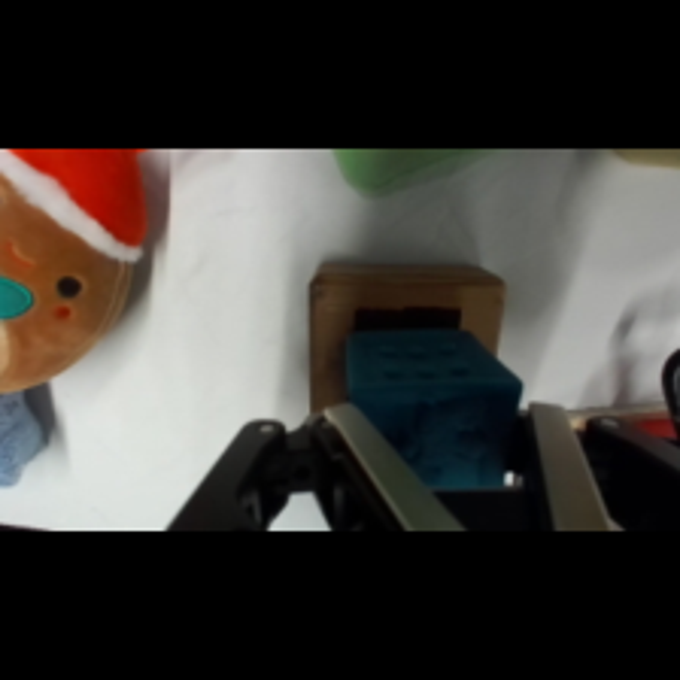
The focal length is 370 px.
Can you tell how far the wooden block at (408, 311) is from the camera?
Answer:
Approximately 16.2 centimeters.
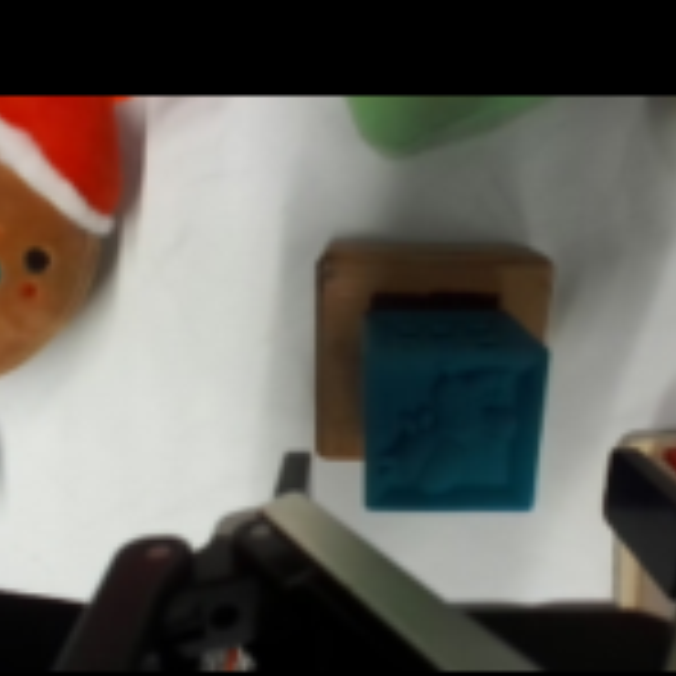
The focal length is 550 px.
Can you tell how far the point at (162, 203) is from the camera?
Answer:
Approximately 24.3 centimeters.
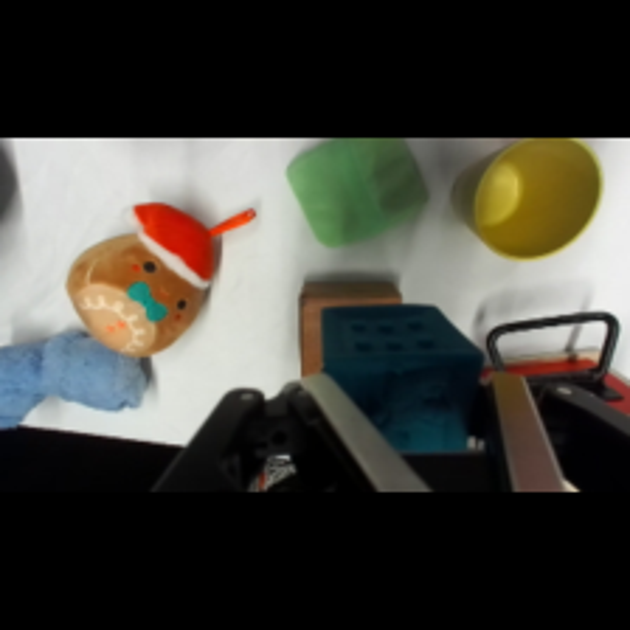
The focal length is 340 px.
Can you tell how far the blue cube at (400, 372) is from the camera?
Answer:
Approximately 11.8 centimeters.
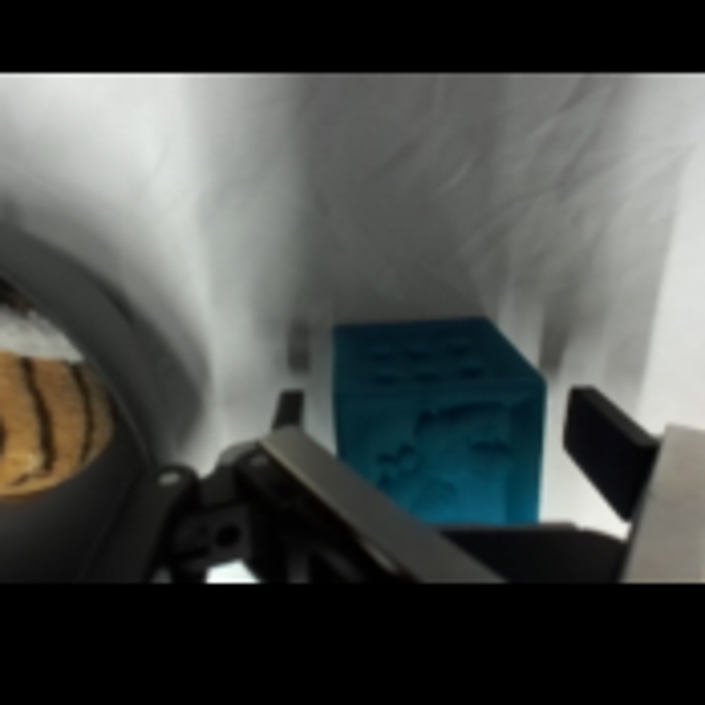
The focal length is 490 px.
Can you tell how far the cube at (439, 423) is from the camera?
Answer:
Approximately 13.1 centimeters.
